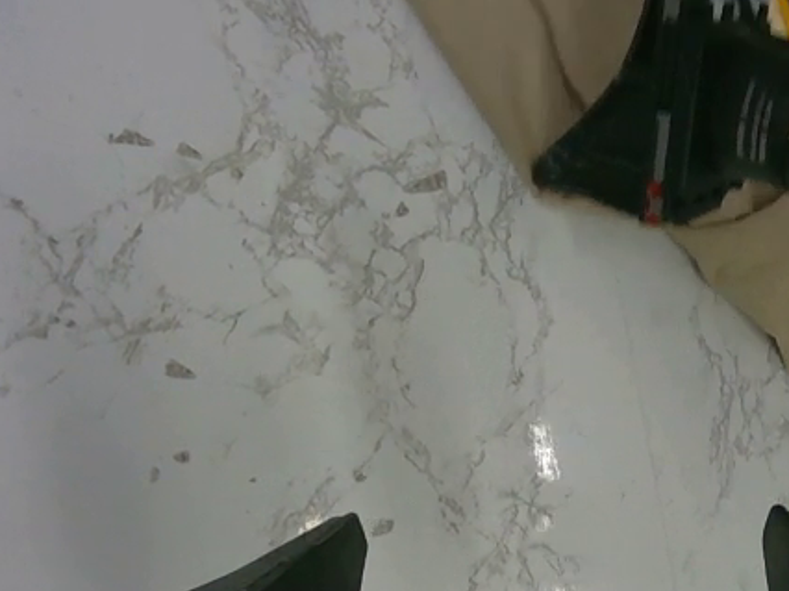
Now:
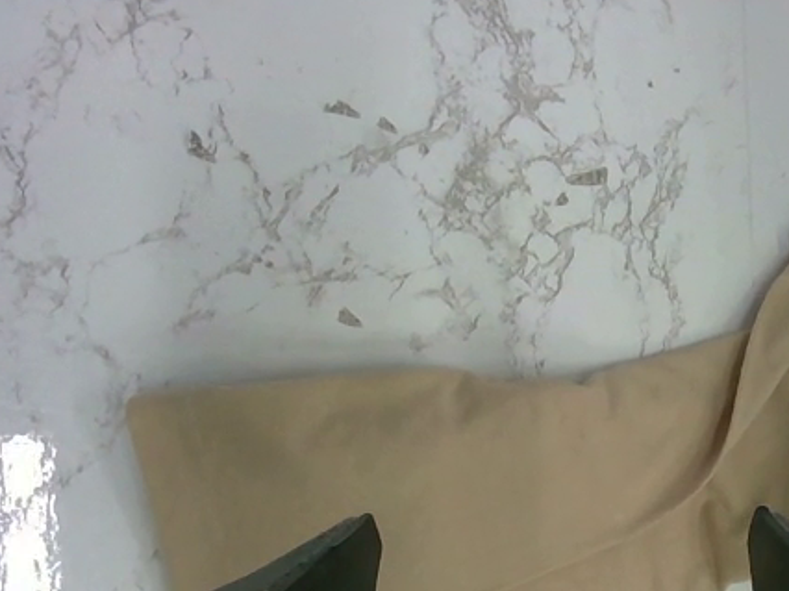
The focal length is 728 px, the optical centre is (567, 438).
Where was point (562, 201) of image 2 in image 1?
[402, 211]
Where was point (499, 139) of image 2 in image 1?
[321, 153]
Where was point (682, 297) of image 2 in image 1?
[546, 294]
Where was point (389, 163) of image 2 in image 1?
[199, 193]
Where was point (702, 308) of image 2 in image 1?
[568, 303]
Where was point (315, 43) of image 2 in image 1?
[85, 66]
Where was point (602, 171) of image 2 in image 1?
[441, 174]
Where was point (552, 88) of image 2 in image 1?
[372, 92]
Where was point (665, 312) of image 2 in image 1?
[531, 312]
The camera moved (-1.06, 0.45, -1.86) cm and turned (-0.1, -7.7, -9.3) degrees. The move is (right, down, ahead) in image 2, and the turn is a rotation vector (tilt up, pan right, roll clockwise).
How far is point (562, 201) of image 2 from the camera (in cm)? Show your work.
In image 1: (402, 211)
Lens distortion: small
Corrected for the turn = (402, 211) rotated by (0.1, 7.7, 9.3) degrees = (540, 198)
Shift in x = 540 - 562 = -22 px
Pixels from centre = 540 - 567 = -27 px
Depth = (focal length * move right - pixels from centre * move ahead) / shift = (728 * (-1.06) - (-27) * (-1.86)) / (-22) = (-771.68 - 50.22) / (-22) = -821.9 / (-22) = 37.4 cm
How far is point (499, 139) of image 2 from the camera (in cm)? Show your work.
In image 1: (321, 153)
Lens distortion: small
Corrected for the turn = (321, 153) rotated by (0.1, 7.7, 9.3) degrees = (472, 133)
Shift in x = 472 - 499 = -27 px
Pixels from centre = 472 - 567 = -95 px
Depth = (focal length * move right - pixels from centre * move ahead) / shift = (728 * (-1.06) - (-95) * (-1.86)) / (-27) = (-771.68 - 176.7) / (-27) = -948.38 / (-27) = 35.1 cm
